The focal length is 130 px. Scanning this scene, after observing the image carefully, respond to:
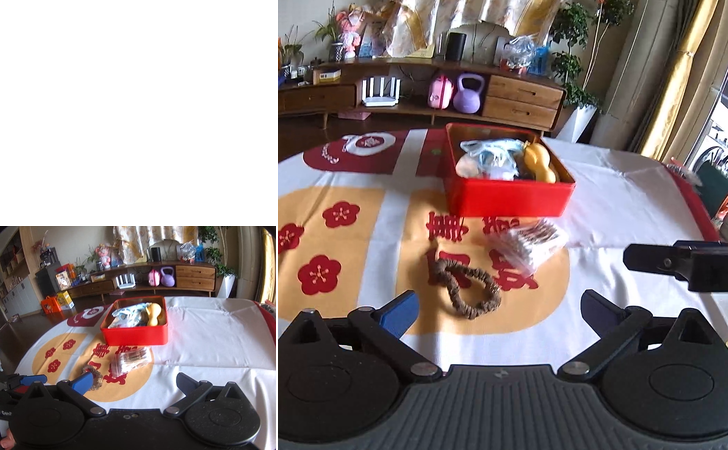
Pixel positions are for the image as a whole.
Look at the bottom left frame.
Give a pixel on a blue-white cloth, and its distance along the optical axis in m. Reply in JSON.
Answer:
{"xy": [128, 313], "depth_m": 0.360}

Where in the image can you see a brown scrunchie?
(94, 375)

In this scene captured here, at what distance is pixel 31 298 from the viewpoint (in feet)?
6.82

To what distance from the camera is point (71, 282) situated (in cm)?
187.9

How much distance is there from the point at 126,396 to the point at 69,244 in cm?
244.9

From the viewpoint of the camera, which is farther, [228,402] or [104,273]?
[104,273]

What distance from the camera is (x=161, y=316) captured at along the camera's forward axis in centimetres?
35.1

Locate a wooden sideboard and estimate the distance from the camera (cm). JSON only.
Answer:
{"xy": [195, 277], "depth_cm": 124.8}

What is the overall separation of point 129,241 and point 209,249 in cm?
103.6

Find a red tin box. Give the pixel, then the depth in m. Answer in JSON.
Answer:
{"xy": [134, 335], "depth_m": 0.323}

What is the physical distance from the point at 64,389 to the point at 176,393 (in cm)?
21.3

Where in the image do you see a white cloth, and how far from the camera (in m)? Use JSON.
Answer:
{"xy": [207, 338], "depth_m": 0.321}

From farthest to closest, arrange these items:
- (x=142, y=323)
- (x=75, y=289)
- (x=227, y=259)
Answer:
(x=75, y=289), (x=227, y=259), (x=142, y=323)

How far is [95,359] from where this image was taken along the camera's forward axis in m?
0.33

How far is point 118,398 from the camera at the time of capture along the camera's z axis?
0.800 feet

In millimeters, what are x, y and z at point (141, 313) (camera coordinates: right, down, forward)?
(19, -88, 372)

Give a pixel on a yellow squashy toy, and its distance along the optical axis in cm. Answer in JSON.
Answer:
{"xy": [153, 316], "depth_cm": 33.5}

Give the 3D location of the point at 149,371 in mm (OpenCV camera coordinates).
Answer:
(30, 62, 276)

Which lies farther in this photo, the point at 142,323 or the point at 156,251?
the point at 156,251

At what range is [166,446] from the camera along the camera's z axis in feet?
0.12

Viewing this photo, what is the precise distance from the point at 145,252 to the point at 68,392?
1835mm

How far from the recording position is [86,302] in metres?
1.95

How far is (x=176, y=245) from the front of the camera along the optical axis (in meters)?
1.28
